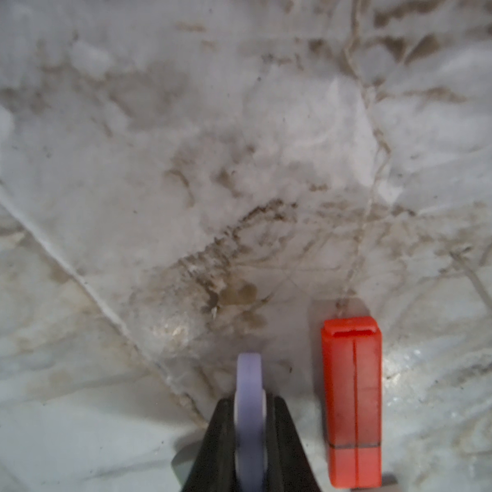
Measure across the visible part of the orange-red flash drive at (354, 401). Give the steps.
Physical span ≈ 1.7 cm
Edges: (326, 403), (381, 401)
Span in the image = √((381 - 326)² + (403 - 401)²) = 55 px
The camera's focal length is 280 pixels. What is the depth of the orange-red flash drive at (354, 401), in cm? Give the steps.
Depth = focal length × physical span / span in the image = 280 × 1.7 / 55 = 8.7 cm
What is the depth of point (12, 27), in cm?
7.3
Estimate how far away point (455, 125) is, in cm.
7.3
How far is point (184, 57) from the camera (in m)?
0.073
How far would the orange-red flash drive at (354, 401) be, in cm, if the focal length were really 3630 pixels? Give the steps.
Depth = focal length × physical span / span in the image = 3630 × 1.7 / 55 = 112.2 cm
